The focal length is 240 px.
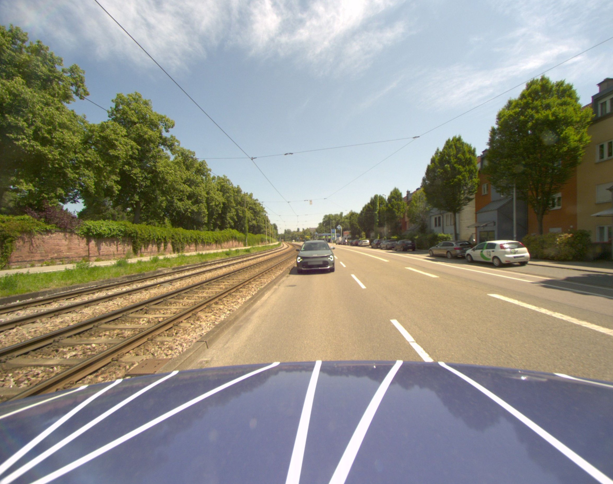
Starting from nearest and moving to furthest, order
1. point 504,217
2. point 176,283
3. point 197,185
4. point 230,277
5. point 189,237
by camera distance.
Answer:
point 176,283 → point 230,277 → point 504,217 → point 189,237 → point 197,185

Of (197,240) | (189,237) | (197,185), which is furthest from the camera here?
(197,185)

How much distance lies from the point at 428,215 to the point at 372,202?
23519 mm

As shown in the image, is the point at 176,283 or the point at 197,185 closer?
the point at 176,283

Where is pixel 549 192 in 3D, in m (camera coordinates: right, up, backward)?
(16.66, 3.42, -15.43)

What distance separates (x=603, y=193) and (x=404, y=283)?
57.2ft

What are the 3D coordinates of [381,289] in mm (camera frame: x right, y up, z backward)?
(2454, -1555, -7630)

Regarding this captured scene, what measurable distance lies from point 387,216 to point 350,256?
26.5m

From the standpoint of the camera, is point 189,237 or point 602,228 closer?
point 602,228

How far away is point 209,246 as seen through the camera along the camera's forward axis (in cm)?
3591

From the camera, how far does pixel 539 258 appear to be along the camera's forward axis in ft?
48.6

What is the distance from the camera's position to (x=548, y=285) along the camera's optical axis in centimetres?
846

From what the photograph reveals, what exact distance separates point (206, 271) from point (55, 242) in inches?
355

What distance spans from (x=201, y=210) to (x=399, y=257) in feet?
94.1

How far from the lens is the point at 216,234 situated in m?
37.6

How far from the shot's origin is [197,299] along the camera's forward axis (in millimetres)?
7466

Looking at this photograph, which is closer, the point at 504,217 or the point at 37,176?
the point at 37,176

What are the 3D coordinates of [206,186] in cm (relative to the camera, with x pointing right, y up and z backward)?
(-1605, 906, -3972)

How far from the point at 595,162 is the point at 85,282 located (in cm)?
2865

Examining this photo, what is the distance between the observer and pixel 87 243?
16791 mm

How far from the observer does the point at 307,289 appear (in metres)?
8.15

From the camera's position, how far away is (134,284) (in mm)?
9780

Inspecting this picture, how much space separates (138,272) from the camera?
11.6 m
